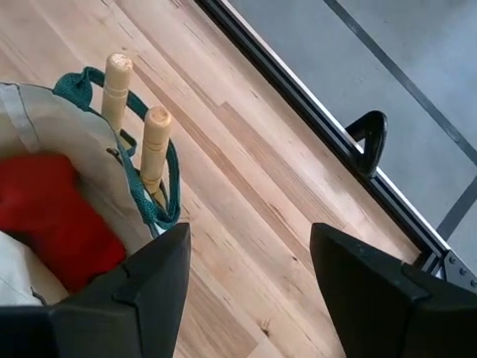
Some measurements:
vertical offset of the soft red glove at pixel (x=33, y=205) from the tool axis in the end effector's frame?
0.054 meters down
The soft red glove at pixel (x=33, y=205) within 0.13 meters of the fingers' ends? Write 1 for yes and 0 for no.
0
